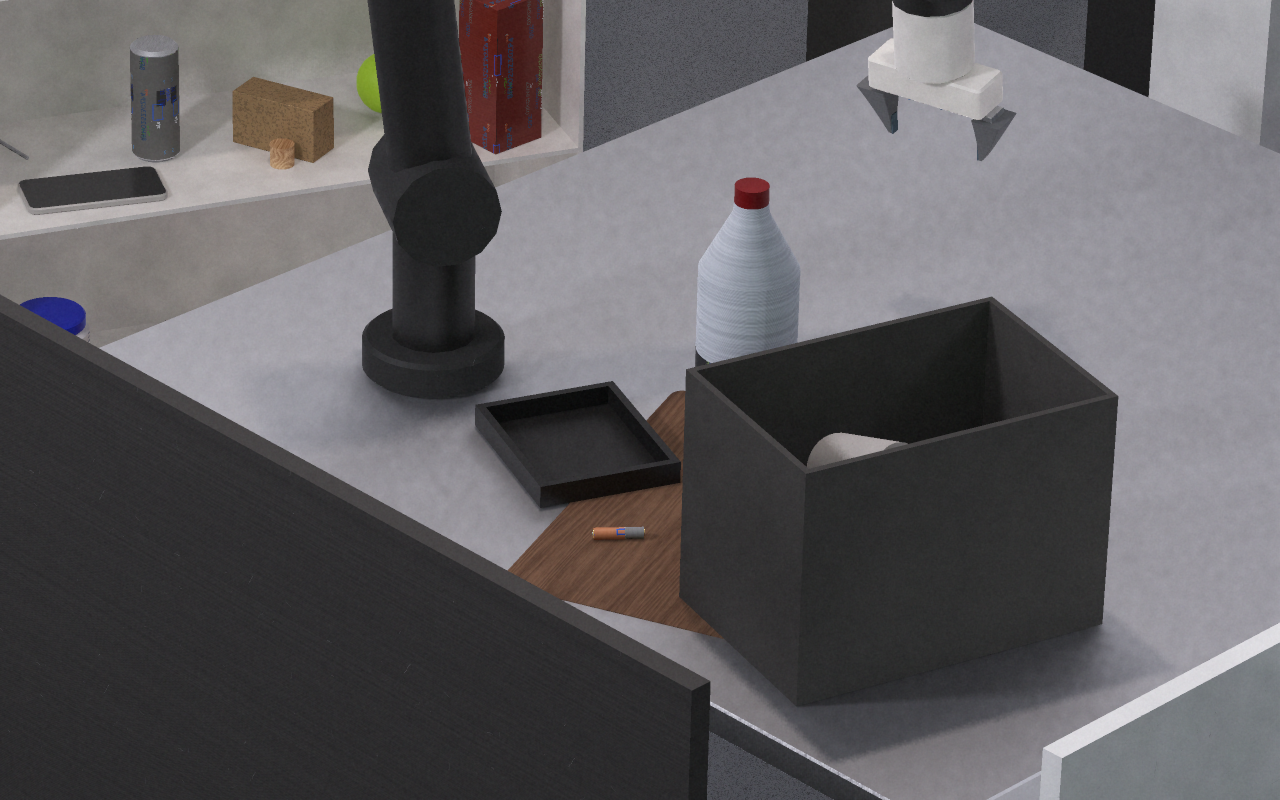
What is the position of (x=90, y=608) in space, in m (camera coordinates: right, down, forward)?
(-0.462, 0.175, 4.887)

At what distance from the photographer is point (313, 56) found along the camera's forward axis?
6592 millimetres

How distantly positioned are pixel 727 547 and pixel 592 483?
272mm

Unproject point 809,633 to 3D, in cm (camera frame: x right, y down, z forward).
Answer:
(13.9, 19.2, 477.4)

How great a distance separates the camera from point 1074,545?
15.996ft

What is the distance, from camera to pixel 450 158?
5175 mm

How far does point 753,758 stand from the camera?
5882mm

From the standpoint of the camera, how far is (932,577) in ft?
15.791

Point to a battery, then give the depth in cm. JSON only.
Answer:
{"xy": [618, 533], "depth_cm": 503.3}

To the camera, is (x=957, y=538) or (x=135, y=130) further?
(x=135, y=130)

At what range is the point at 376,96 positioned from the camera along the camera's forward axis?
21.295 ft

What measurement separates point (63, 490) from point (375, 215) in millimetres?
1890

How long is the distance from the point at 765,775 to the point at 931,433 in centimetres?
92.7

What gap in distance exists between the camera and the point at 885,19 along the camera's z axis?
683.9 centimetres

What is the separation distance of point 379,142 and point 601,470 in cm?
37.3

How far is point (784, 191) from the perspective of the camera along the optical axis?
564.6cm

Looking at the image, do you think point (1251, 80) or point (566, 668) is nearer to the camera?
point (566, 668)

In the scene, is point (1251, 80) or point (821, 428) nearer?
point (821, 428)
